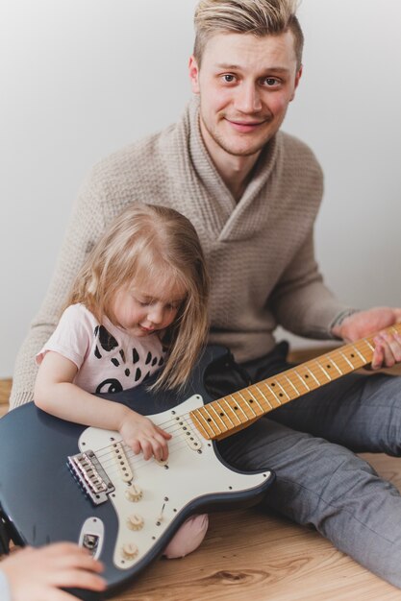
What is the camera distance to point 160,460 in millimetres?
970

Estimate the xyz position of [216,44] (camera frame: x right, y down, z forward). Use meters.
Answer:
(0.02, -0.38, 1.07)

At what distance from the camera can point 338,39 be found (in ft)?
4.31

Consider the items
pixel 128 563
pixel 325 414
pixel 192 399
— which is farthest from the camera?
pixel 325 414

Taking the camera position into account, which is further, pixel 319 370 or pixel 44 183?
pixel 44 183

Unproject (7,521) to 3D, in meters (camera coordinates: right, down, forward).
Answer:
(-0.24, 0.28, 0.90)

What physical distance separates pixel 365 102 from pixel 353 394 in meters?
0.60

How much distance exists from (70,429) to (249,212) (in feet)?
1.59

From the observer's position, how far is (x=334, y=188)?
5.20 ft

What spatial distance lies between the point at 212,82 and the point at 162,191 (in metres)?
0.20

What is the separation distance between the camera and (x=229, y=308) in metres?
1.27

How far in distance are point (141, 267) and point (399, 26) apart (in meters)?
0.73

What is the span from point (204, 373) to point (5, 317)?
536 millimetres

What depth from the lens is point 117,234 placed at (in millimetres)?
1018

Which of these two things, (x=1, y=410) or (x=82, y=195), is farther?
(x=1, y=410)

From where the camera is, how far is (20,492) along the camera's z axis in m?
0.91

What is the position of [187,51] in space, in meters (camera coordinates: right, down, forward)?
(-0.02, -0.45, 1.30)

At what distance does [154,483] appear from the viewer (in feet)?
3.13

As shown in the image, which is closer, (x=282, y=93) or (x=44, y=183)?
(x=282, y=93)

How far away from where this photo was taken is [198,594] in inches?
38.3

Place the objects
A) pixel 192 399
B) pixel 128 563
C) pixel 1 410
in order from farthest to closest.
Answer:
pixel 1 410 → pixel 192 399 → pixel 128 563

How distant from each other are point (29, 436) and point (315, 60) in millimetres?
853

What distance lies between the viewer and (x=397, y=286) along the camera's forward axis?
1.73 meters
